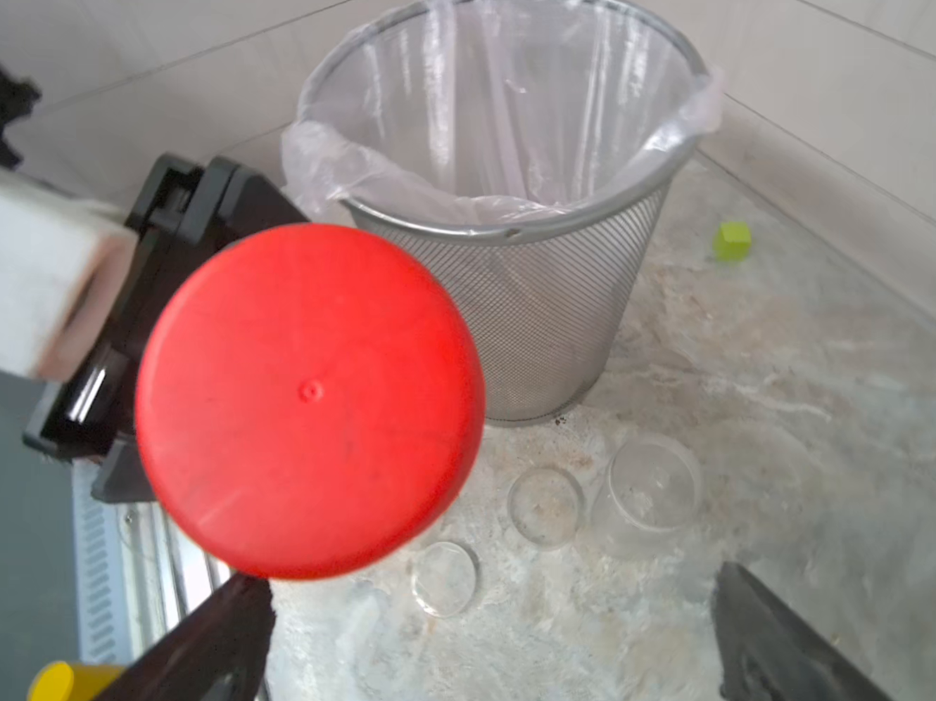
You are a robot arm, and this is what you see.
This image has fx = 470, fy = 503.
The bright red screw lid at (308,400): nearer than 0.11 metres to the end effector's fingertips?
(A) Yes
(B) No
(A) Yes
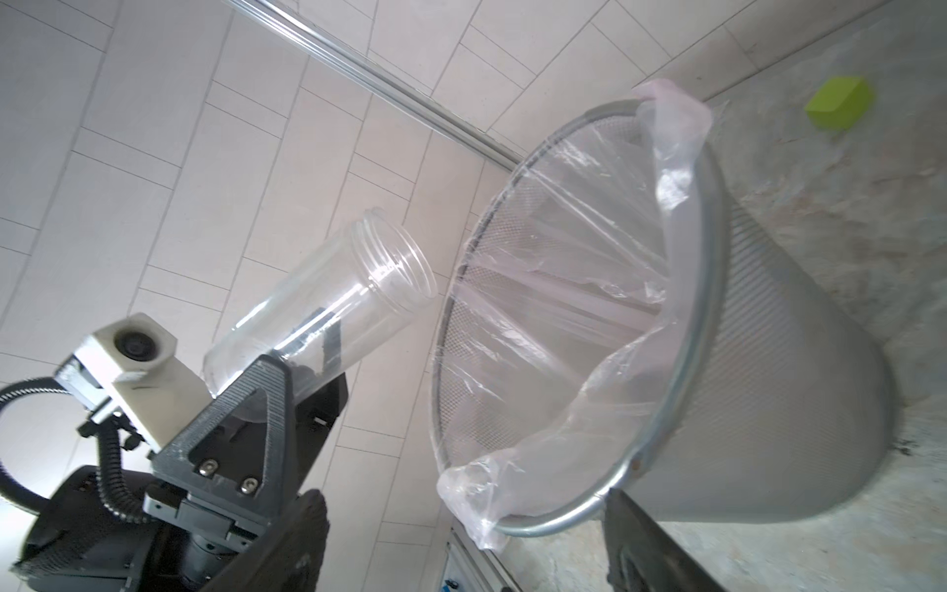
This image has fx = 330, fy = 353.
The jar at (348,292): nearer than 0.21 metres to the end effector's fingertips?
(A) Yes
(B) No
(A) Yes
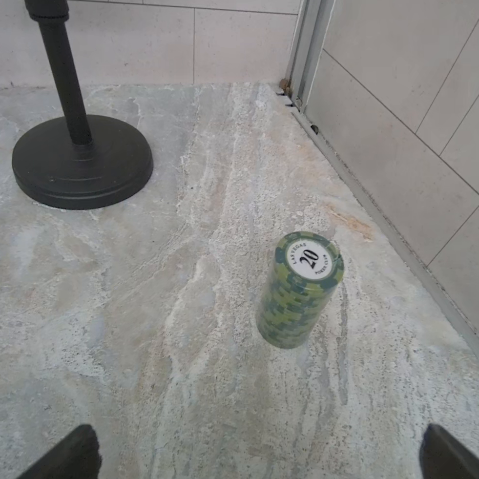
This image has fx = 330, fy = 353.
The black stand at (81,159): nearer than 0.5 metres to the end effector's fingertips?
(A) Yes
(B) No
(A) Yes
